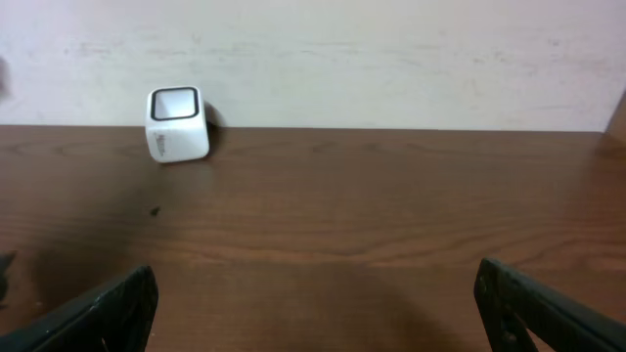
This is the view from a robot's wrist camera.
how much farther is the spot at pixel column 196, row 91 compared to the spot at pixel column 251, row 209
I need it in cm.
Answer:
12
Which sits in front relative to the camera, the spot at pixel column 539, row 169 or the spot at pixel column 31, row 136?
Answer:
spot at pixel column 539, row 169
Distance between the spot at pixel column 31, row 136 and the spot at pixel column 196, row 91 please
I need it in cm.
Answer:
34
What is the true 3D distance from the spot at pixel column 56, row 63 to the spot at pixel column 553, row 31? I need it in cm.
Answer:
86
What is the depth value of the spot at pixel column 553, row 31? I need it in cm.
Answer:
52
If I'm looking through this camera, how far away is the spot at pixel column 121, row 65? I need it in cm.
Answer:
56
